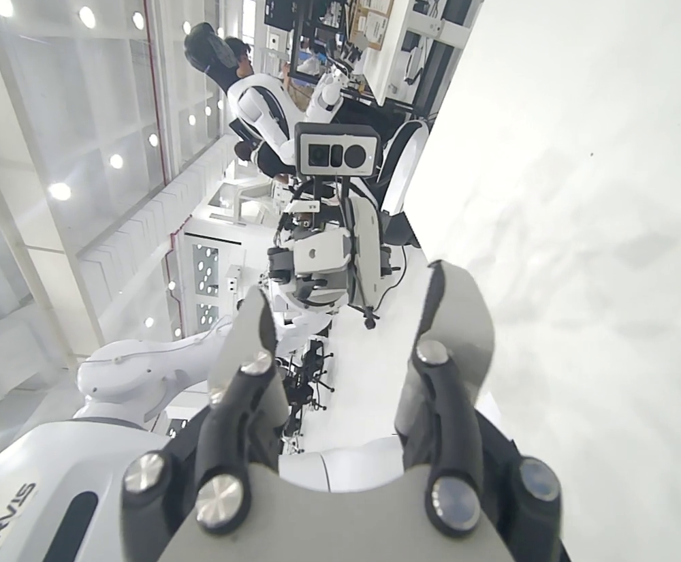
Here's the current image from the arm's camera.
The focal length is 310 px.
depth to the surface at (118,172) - 170.1 inches.
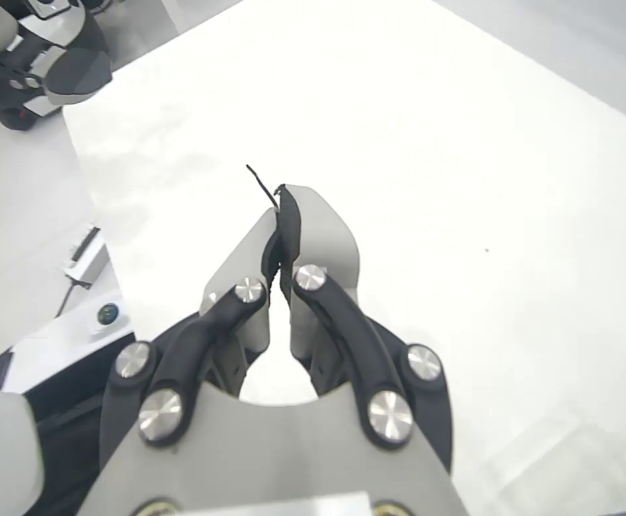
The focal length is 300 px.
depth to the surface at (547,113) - 12.8 inches.
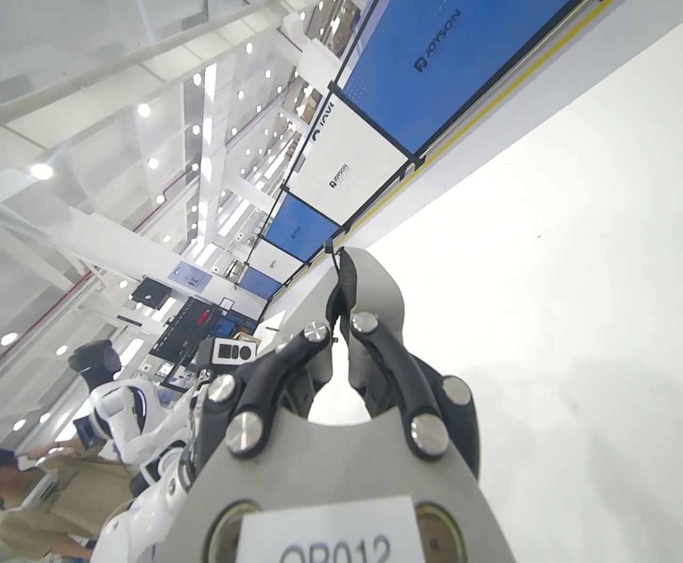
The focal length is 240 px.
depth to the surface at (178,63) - 129.2 inches.
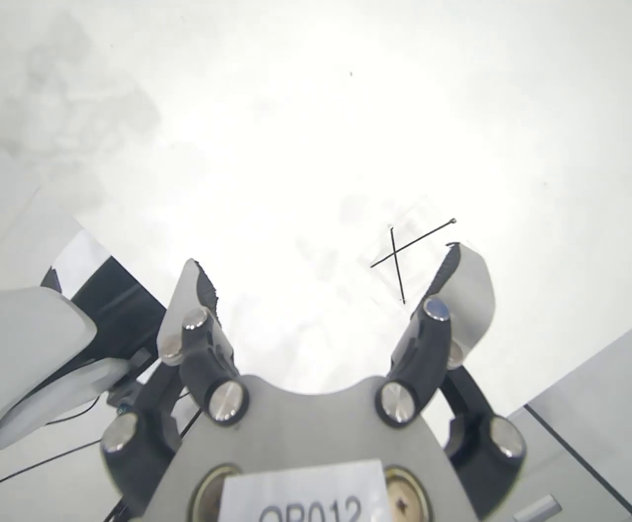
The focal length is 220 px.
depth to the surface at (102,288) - 20.8 inches.
